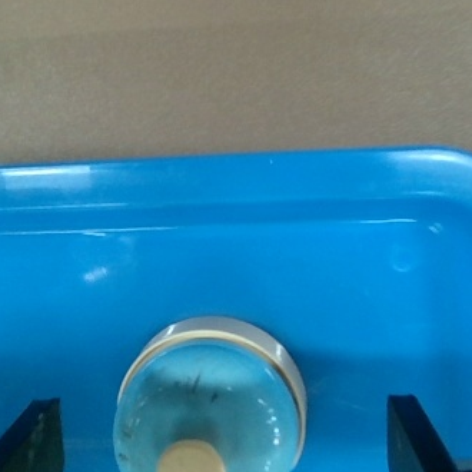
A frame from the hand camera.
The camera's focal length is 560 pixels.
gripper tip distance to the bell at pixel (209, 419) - 0.6cm
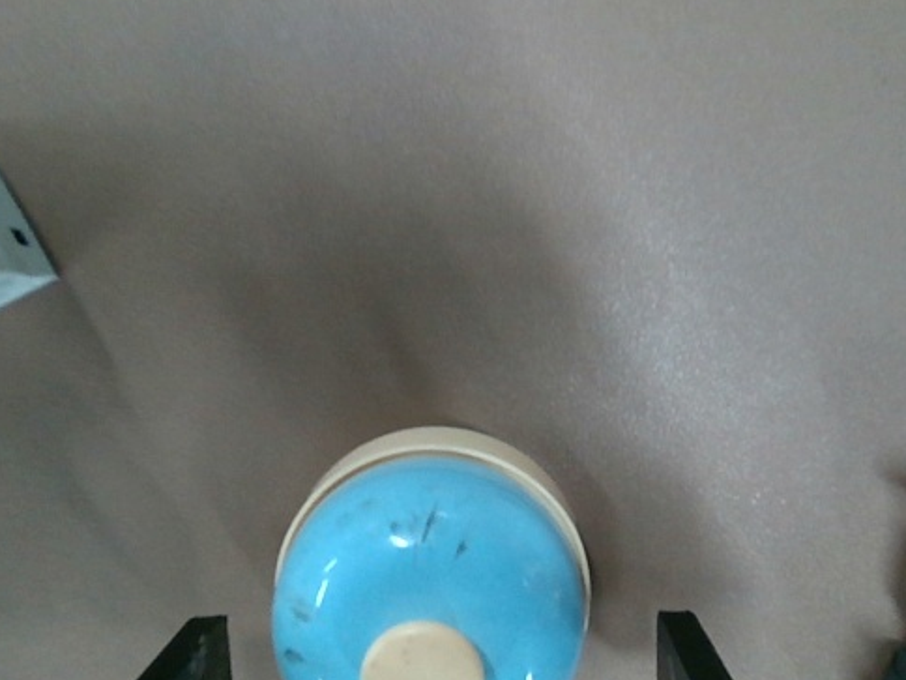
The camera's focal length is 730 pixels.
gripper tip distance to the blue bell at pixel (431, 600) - 5.2cm
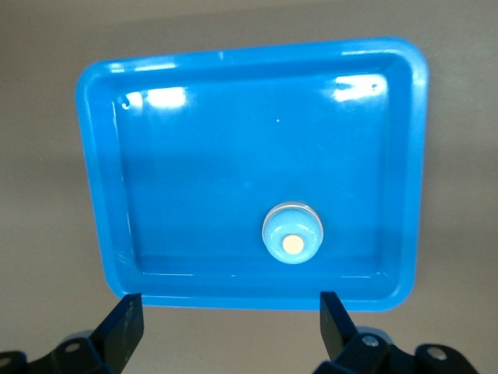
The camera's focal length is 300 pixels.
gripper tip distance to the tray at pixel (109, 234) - 22.1cm
